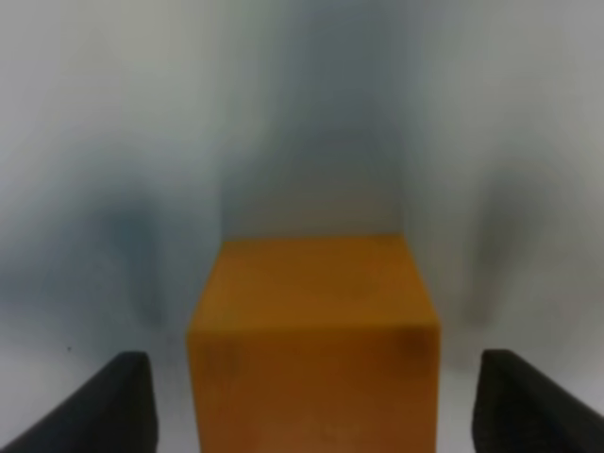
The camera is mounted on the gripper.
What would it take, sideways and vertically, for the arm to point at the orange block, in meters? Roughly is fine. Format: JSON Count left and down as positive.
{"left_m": 0.00, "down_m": -0.02}
